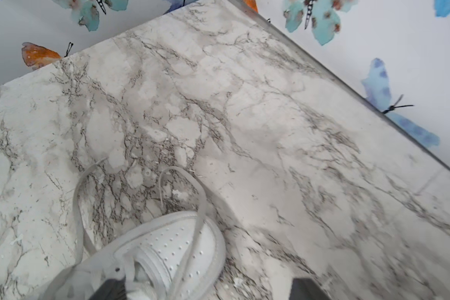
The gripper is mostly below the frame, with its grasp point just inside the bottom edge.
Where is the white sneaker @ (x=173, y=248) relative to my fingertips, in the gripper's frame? left 28 mm, down 95 mm and forward 113 mm
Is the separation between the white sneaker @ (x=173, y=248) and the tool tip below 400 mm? yep
